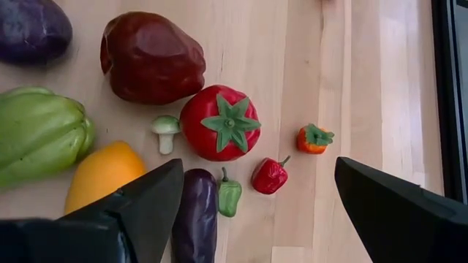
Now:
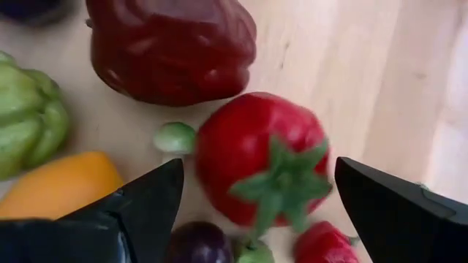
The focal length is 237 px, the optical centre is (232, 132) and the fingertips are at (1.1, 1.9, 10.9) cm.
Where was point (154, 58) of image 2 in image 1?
[152, 77]
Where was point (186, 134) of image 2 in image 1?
[172, 121]
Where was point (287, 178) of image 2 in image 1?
[231, 122]
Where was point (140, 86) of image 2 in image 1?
[144, 95]
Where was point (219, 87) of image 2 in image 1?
[188, 87]
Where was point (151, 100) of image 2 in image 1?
[151, 103]
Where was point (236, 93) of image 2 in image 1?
[199, 90]
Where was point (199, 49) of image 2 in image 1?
[176, 69]
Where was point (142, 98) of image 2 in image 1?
[146, 103]
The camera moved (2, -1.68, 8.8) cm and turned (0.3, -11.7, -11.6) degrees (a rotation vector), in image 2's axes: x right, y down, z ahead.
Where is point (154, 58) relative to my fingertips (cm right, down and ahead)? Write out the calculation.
In image 1: (152, 77)
Lens distortion: small
Corrected for the turn = (152, 77) rotated by (-0.3, 11.7, 11.6) degrees = (215, 71)
Shift in x = 215 − 154 = 61 px
Pixels from centre = 215 − 232 = -17 px
Depth = (focal length × move right − pixels from centre × move ahead) ÷ shift = (237 × 2 − (-17) × 8.8) ÷ 61 = (474 − (-149.6)) ÷ 61 = 623.6 ÷ 61 = 10.2 cm
Right of the camera = (x − centre x) × depth ÷ focal length = (154 − 232) × 10.2 ÷ 237 = -3.4 cm
Down from the camera = (y − centre y) × depth ÷ focal length = (58 − 132) × 10.2 ÷ 237 = -3.2 cm
Offset = (right, down, depth) − fingertips = (-3.4, -3.2, 10.2) − (1.1, 1.9, 10.9) = (-4.5, -5.1, -0.7) cm
Between the fingers? no
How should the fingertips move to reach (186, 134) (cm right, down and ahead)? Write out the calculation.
In image 1: (172, 121)
Lens distortion: small
Corrected for the turn = (172, 121) rotated by (-0.3, 11.7, 11.6) degrees = (224, 116)
Shift in x = 224 − 186 = 38 px
Pixels from centre = 224 − 232 = -8 px
Depth = (focal length × move right − pixels from centre × move ahead) ÷ shift = (237 × 2 − (-8) × 8.8) ÷ 38 = (474 − (-70.4)) ÷ 38 = 544.4 ÷ 38 = 14.3 cm
Right of the camera = (x − centre x) × depth ÷ focal length = (186 − 232) × 14.3 ÷ 237 = -2.8 cm
Down from the camera = (y − centre y) × depth ÷ focal length = (134 − 132) × 14.3 ÷ 237 = 0.1 cm
Offset = (right, down, depth) − fingertips = (-2.8, 0.1, 14.3) − (1.1, 1.9, 10.9) = (-3.9, -1.8, 3.4) cm
Between the fingers? no
